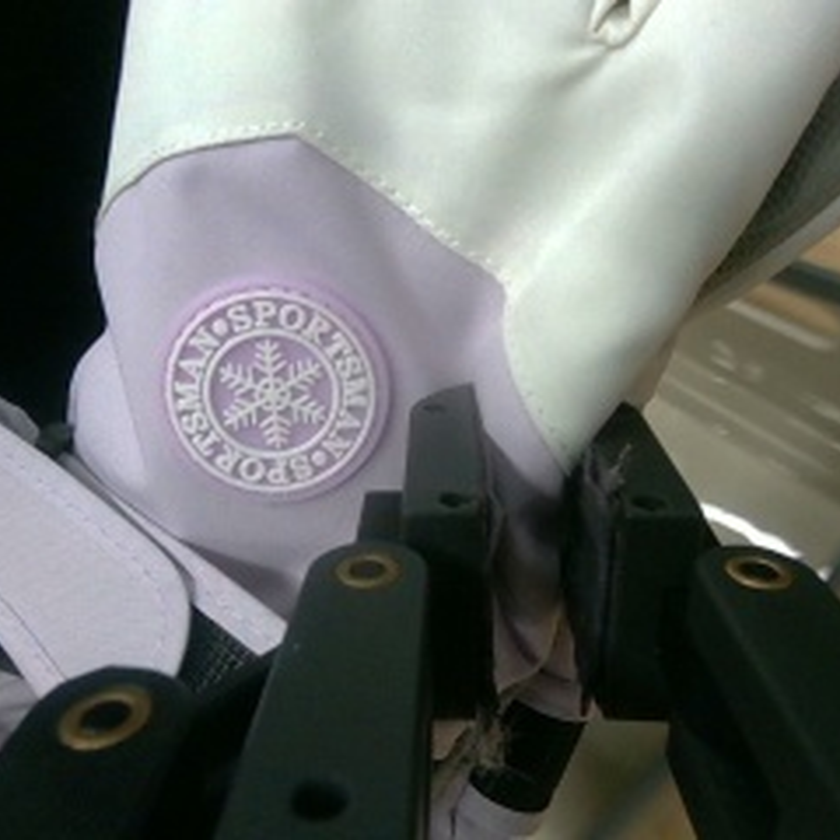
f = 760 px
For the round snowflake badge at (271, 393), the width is 3cm.
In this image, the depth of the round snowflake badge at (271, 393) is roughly 9cm.
